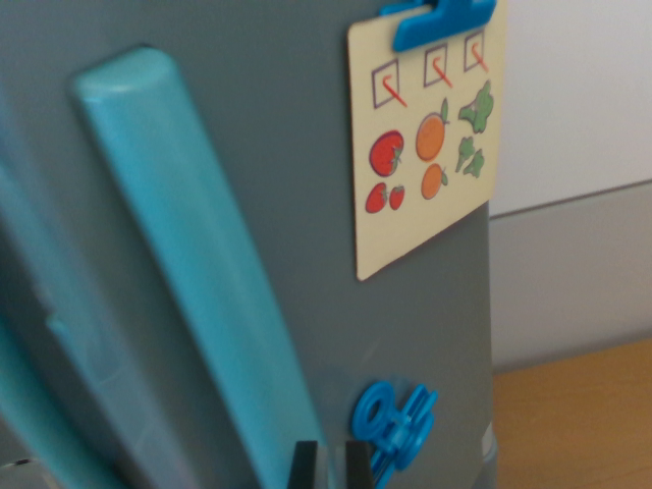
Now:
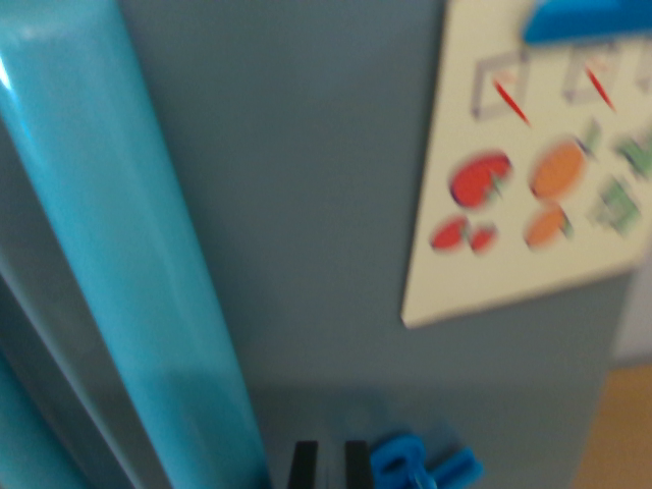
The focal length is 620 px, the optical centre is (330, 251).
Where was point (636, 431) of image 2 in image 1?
[591, 412]
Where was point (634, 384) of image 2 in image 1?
[588, 372]
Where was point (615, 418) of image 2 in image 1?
[573, 402]
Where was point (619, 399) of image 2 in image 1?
[576, 386]
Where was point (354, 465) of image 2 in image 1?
on the gripper
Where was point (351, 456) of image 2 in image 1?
on the gripper
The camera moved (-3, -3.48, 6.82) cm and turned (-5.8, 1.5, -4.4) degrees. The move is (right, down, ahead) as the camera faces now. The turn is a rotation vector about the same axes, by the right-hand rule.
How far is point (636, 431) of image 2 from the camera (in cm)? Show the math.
Same point in image 1: (591, 412)
Lens distortion: small
With the camera's turn undone = (591, 412) rotated by (5.8, -1.5, 4.4) degrees = (556, 363)
Parallax in x = 556 - 636 = -80 px
Pixels from centre = 556 - 330 = 226 px
Depth = (focal length * move right - pixels from centre * move ahead) / parallax = (620 * (-3) - 226 * 6.82) / (-80) = (-1860 - 1541.32) / (-80) = -3401.32 / (-80) = 42.5 cm
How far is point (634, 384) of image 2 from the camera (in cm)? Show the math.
Same point in image 1: (588, 372)
Lens distortion: small
With the camera's turn undone = (588, 372) rotated by (5.8, -1.5, 4.4) degrees = (558, 325)
Parallax in x = 558 - 634 = -76 px
Pixels from centre = 558 - 330 = 228 px
Depth = (focal length * move right - pixels from centre * move ahead) / parallax = (620 * (-3) - 228 * 6.82) / (-76) = (-1860 - 1554.96) / (-76) = -3414.96 / (-76) = 44.9 cm
